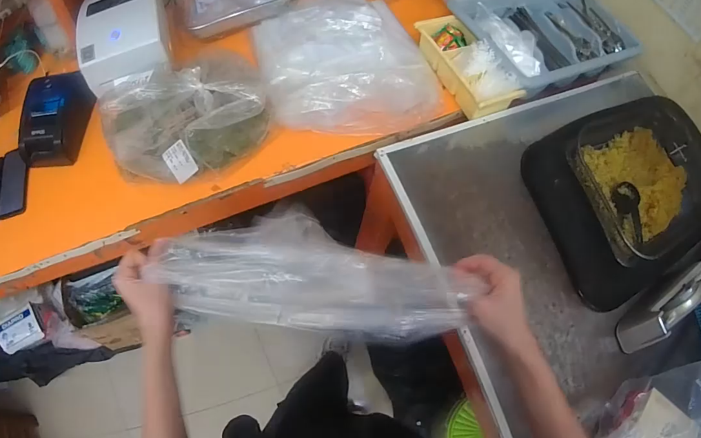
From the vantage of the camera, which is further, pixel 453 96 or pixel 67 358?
pixel 67 358

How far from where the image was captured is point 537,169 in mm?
641

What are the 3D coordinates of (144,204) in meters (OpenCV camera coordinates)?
(-0.336, -0.018, 0.593)

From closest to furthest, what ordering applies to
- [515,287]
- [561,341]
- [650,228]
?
[515,287]
[561,341]
[650,228]

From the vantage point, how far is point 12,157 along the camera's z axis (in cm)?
59.0

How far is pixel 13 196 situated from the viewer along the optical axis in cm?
57.3

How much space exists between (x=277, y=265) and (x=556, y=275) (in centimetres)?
44.6

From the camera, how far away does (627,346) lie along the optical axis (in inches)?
20.53

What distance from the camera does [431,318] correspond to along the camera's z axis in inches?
16.79

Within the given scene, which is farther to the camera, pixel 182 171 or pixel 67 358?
pixel 67 358

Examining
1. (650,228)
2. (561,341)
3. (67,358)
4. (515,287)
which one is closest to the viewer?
(515,287)

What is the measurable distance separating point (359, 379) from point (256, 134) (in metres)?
0.878

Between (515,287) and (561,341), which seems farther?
(561,341)

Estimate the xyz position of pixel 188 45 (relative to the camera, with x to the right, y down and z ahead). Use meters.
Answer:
(-0.342, -0.365, 0.741)

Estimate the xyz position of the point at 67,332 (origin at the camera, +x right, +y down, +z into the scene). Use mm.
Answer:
(-846, 377, 958)

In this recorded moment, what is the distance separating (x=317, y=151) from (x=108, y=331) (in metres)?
0.830

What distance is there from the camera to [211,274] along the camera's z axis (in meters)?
0.406

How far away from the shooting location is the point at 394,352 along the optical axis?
1180 millimetres

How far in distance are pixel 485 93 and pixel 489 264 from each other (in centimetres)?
36.7

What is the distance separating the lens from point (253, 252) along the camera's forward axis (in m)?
0.418

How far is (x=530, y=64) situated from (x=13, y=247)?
1.074 m

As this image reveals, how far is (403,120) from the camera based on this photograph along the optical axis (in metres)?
0.682

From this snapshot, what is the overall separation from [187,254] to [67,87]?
47.2 centimetres
